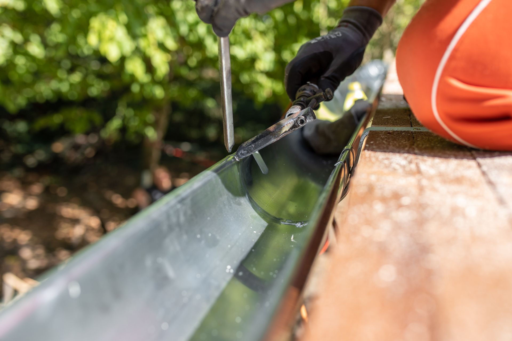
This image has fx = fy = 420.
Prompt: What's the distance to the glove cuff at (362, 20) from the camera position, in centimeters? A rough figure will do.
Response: Maybe 69 centimeters.

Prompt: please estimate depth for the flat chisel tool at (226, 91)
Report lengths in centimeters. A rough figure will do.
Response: 50 centimeters or so.

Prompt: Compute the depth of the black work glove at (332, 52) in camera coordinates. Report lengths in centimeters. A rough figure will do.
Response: The camera is 65 centimeters from the black work glove at (332, 52).

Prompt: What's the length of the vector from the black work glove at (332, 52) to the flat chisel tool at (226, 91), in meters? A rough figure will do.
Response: roughly 0.23 meters

